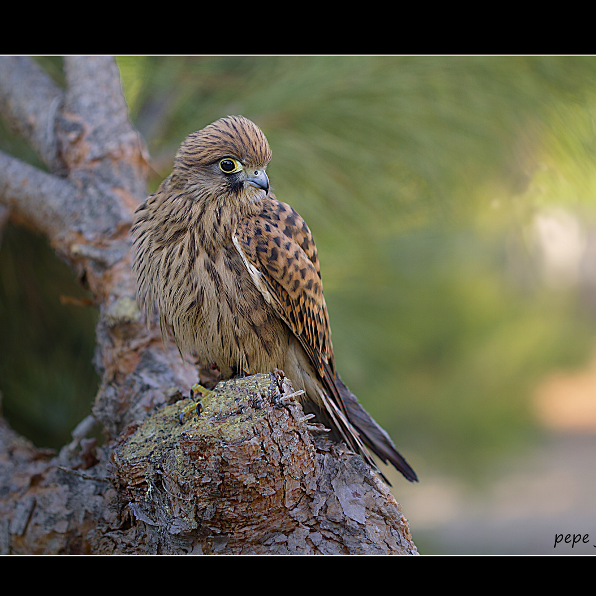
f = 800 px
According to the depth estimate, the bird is 50.8 cm from the camera.
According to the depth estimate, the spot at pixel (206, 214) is 51.4 cm from the camera.
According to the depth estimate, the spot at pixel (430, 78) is 66.3 cm from the camera.
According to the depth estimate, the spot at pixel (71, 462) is 55.0 cm from the camera.
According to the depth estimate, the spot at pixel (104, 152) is 60.4 cm from the camera.
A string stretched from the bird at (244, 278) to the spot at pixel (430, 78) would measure 27.5 cm.
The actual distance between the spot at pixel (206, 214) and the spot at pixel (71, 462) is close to 19.5 cm.
